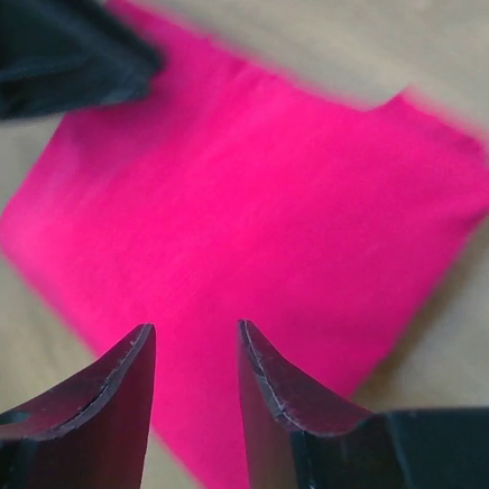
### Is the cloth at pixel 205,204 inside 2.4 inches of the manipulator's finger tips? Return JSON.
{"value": false}

